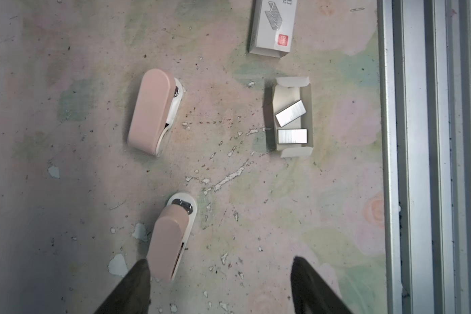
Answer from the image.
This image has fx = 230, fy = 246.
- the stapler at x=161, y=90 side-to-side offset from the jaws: 1.6in left
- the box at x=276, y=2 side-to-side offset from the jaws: 2.0in right
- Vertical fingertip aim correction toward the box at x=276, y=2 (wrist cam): Up
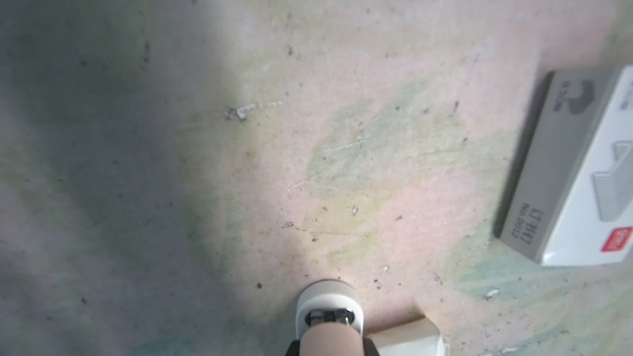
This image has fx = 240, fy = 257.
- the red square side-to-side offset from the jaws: 3.6in right
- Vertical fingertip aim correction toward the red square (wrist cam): Up
